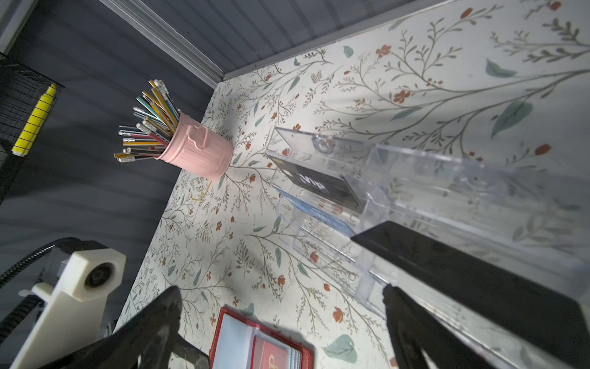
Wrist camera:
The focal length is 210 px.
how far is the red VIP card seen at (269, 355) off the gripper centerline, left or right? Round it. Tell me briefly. Around 0.02 metres to the left.
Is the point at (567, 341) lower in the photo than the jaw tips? Yes.
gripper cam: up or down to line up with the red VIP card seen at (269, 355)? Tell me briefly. Down, toward the red VIP card seen at (269, 355).
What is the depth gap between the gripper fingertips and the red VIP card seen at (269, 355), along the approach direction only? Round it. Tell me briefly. It's 0.05 metres.
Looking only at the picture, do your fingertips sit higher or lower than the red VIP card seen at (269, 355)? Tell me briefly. In the picture, the fingertips appear higher than the red VIP card seen at (269, 355).
